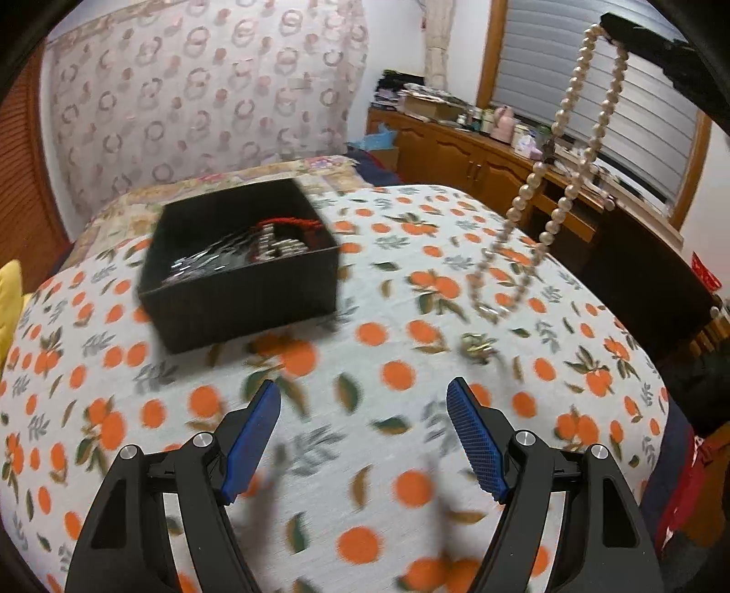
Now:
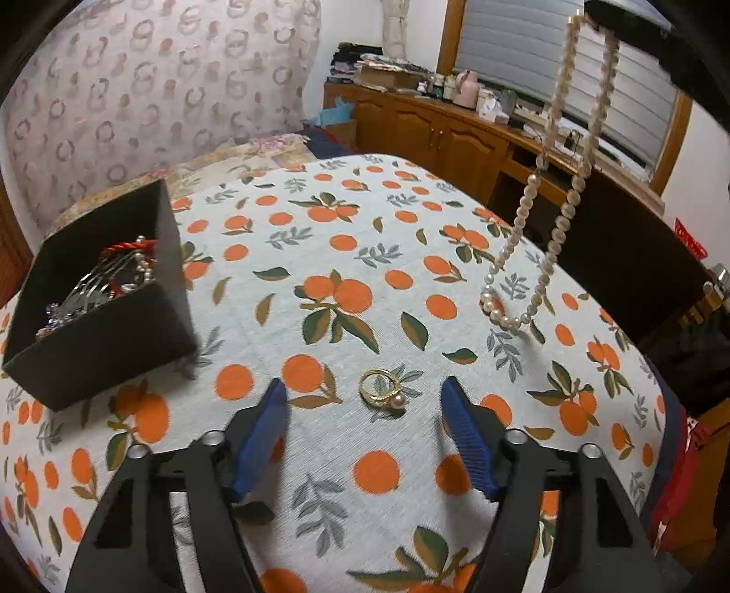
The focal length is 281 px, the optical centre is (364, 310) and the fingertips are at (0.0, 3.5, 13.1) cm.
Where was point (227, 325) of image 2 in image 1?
[359, 296]
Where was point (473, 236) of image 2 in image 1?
[520, 257]
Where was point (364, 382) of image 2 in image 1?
[463, 341]
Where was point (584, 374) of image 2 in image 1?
[602, 358]
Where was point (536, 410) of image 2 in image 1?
[570, 374]
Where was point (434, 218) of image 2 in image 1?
[492, 241]
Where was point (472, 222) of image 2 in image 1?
[519, 246]
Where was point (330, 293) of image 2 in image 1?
[431, 283]
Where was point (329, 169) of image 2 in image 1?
[406, 193]
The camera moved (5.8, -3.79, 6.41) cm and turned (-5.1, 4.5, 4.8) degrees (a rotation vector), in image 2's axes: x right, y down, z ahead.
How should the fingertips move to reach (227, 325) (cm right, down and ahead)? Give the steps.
Match in image 1: (359, 296)
Lens distortion: too large to triangulate
Depth ≈ 15.1 cm
Right of the camera ≈ -8.0 cm
Down from the camera ≈ 0.9 cm
Offset = (right, down, depth) - fingertips = (-8.0, 0.9, 15.1) - (0.0, 3.5, 13.1) = (-8.0, -2.6, 2.0) cm
Would the fingertips close on that exact spot? no
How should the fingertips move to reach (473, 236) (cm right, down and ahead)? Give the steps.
Match in image 1: (520, 257)
Lens distortion: too large to triangulate
Depth ≈ 24.2 cm
Right of the camera ≈ 10.2 cm
Down from the camera ≈ -6.9 cm
Offset = (right, down, depth) - fingertips = (10.2, -6.9, 24.2) - (0.0, 3.5, 13.1) = (10.2, -10.4, 11.1) cm
Would the fingertips close on that exact spot? no
